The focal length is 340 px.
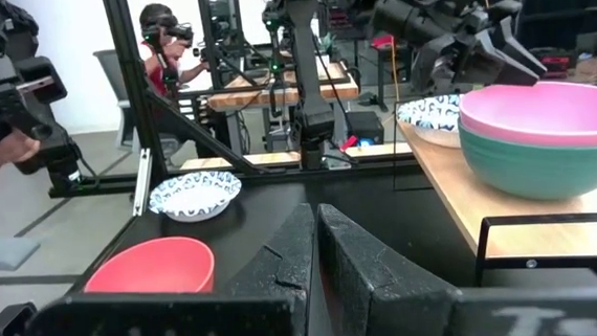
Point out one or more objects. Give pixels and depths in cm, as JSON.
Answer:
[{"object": "green bowl", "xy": [542, 166], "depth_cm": 28.7}]

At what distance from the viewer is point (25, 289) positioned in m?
1.784

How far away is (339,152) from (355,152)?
56mm

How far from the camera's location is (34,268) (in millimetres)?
1922

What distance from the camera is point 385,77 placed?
3.531 meters

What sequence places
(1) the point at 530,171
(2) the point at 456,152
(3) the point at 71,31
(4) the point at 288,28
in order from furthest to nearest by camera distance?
(3) the point at 71,31 > (4) the point at 288,28 > (2) the point at 456,152 > (1) the point at 530,171

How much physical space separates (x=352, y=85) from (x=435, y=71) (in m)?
1.202

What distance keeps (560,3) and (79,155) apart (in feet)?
14.311

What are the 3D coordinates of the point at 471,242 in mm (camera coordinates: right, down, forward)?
(148, 63, 294)

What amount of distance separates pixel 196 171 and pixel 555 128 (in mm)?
686

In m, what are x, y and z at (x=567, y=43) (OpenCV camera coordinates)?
(2.792, -1.297, 3.569)

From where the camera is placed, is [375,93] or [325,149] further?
[375,93]

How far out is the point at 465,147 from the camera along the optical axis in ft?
1.146

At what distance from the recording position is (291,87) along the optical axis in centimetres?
153.8

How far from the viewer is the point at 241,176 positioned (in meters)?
0.744

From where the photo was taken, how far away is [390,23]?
0.381 m

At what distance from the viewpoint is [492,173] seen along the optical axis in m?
0.327

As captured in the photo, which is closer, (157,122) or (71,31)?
(157,122)
